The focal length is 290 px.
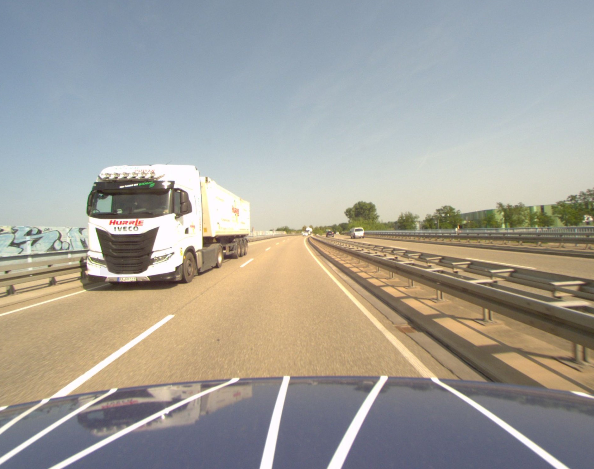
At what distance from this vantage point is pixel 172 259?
794 cm

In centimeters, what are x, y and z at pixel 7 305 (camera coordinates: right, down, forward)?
(-715, 173, 681)

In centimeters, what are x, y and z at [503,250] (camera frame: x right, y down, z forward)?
(1267, 97, 1837)

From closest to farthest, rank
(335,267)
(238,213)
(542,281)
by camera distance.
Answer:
(542,281)
(335,267)
(238,213)

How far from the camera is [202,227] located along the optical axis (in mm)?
10422

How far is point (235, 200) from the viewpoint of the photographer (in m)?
16.4

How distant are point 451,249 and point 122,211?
20.5 metres

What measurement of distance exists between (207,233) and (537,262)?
1424cm

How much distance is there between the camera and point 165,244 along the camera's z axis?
7.83m

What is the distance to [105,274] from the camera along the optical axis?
7813mm

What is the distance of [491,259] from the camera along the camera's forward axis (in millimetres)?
14940

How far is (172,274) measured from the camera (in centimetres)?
793

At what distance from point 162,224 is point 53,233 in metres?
8.04

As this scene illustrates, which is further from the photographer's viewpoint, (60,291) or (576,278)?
(576,278)

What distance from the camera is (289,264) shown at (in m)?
14.2

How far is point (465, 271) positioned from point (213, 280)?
7.66m

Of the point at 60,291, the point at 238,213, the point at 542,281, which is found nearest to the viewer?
the point at 60,291

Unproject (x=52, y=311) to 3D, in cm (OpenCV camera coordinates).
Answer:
(-570, 178, 648)

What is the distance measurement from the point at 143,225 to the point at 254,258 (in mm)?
10486

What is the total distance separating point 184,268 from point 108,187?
313 cm

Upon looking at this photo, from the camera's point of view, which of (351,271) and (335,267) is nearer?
(351,271)

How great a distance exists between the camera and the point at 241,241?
1837 centimetres

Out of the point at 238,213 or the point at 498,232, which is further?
the point at 498,232
